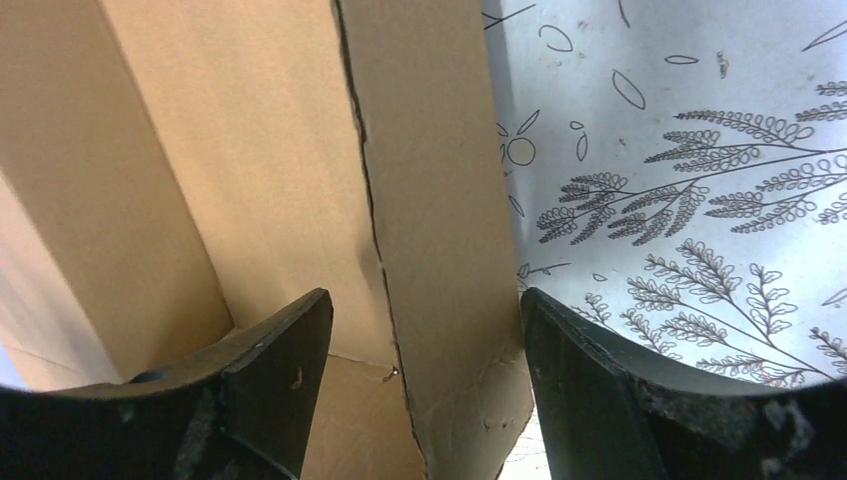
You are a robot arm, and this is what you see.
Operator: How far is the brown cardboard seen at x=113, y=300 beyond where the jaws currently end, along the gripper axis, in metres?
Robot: ~0.015 m
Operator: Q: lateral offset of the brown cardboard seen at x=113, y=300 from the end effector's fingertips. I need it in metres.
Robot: Left by 0.131 m
